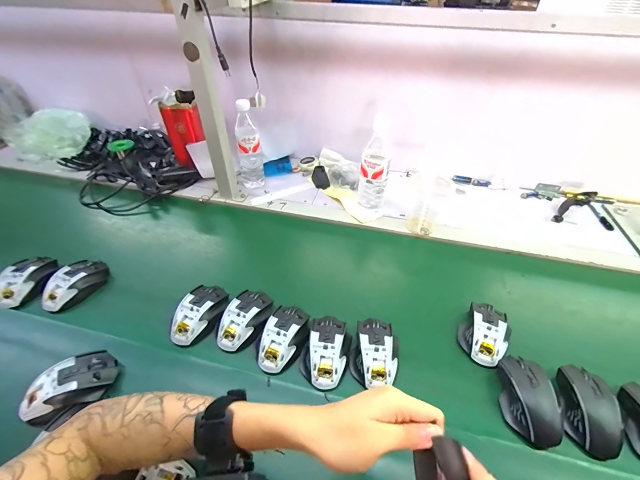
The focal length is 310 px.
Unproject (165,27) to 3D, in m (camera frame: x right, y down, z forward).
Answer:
(-0.477, -0.656, 0.942)

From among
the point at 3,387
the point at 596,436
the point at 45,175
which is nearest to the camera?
the point at 596,436

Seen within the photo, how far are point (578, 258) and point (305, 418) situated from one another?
722mm

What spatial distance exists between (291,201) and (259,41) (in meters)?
0.39

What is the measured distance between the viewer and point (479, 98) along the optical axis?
0.79 meters

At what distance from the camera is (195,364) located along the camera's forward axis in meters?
0.50

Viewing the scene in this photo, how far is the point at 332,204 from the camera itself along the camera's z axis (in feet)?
2.66

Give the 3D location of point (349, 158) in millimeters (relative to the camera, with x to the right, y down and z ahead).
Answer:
(91, -253, 951)

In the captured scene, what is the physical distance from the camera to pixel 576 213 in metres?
0.79

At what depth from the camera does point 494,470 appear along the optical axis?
378 millimetres

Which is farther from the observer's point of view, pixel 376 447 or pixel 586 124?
pixel 586 124

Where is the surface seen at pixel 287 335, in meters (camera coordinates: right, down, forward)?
(-0.052, 0.153, 0.491)

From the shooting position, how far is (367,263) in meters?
0.81

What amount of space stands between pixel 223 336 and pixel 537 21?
89.7cm

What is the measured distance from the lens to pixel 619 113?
0.72 metres

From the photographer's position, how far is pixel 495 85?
765 millimetres

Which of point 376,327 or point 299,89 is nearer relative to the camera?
point 376,327

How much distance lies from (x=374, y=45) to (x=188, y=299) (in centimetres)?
70.2

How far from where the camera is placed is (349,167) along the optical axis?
33.27 inches

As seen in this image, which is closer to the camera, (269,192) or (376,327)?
(376,327)

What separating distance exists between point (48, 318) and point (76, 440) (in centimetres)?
37.2

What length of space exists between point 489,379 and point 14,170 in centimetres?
143.9

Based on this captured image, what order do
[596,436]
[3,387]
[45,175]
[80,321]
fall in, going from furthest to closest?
[45,175] → [80,321] → [3,387] → [596,436]
